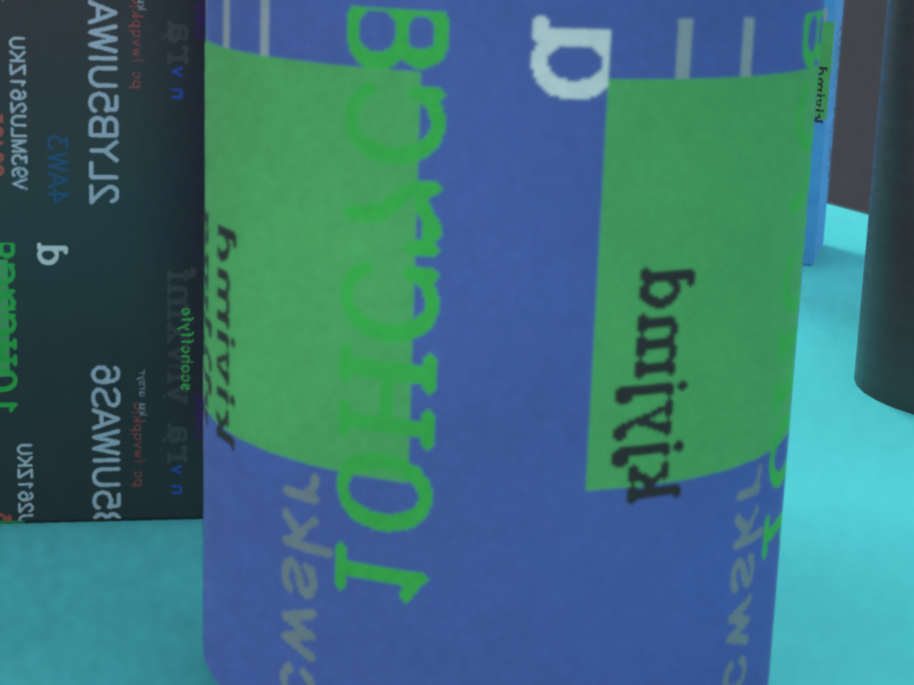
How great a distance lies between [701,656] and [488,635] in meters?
0.03

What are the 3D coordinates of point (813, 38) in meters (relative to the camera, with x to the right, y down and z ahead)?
(0.040, -0.035, 0.217)

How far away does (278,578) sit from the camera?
219 mm

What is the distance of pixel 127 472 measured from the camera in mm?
305

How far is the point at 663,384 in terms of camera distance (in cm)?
20.8

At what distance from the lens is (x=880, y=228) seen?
1.291 feet

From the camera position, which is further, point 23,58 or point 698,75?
point 23,58

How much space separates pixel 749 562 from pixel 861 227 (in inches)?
15.29

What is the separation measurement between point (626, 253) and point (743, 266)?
16 millimetres

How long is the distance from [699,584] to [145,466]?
0.12m

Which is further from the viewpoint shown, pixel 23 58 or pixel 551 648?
pixel 23 58

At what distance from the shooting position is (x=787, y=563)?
30.0 centimetres

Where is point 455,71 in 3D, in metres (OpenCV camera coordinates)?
(0.000, -0.028, 0.196)

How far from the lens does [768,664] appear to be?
0.24m

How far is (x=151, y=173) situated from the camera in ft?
0.96

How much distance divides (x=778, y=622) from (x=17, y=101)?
0.449ft

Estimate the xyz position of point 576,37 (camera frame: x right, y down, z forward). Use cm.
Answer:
(1.2, -3.1, 19.5)

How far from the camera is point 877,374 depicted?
1.299 feet

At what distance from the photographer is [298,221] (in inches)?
8.17

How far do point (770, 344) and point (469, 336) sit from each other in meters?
0.04
